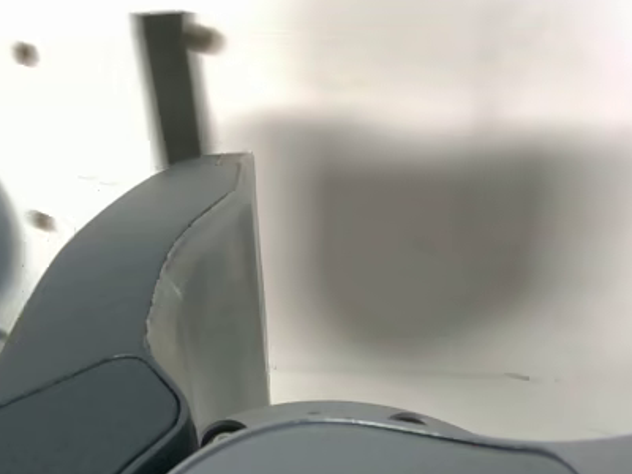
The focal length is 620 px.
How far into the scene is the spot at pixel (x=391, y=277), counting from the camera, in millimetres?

241 millimetres

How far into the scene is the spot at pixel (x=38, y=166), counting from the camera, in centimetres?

22.1 centimetres

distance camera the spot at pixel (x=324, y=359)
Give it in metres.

0.264 metres

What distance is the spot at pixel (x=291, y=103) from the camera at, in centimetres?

20.6 centimetres

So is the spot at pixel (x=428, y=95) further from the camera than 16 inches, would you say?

no

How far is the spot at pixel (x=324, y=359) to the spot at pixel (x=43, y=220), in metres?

0.129 metres

